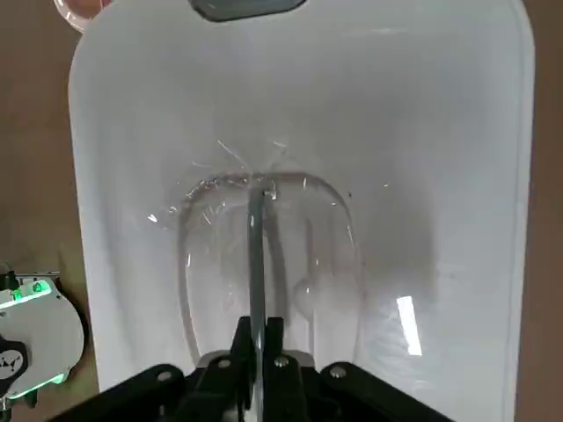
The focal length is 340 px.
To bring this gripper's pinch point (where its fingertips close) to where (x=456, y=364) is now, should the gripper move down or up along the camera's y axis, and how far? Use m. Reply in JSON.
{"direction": "down", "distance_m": 0.022}

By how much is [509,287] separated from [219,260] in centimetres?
14.6

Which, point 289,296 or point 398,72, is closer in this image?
point 398,72

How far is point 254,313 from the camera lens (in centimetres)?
16.7

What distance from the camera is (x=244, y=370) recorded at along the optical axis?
11.2cm

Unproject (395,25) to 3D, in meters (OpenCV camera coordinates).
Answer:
(0.052, -0.086, 0.155)

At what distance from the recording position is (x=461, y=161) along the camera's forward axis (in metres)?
0.159

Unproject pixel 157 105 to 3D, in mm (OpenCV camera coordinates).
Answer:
(-68, -59, 185)

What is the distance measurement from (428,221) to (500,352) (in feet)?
0.242

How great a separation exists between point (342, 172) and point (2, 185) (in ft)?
2.168

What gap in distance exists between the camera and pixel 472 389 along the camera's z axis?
0.554ft

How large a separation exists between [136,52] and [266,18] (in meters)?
0.072

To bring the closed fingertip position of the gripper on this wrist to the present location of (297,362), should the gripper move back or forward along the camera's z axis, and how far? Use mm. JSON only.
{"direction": "back", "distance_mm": 46}

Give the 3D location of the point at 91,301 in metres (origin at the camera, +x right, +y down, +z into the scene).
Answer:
(-0.113, 0.053, 0.199)

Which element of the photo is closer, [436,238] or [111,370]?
[436,238]

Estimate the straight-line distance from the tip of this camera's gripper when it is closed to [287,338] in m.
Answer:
0.031

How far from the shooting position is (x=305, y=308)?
18.0cm

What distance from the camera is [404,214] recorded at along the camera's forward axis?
0.167 m

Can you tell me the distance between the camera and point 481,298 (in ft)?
0.545

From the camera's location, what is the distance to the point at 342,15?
0.523ft

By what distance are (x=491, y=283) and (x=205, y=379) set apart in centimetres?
14.1

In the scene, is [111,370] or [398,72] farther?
[111,370]

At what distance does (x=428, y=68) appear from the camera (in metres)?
0.155

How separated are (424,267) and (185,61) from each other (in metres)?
0.162

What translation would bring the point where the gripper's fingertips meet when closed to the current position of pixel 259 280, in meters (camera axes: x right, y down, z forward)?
(-0.003, -0.020, 0.017)
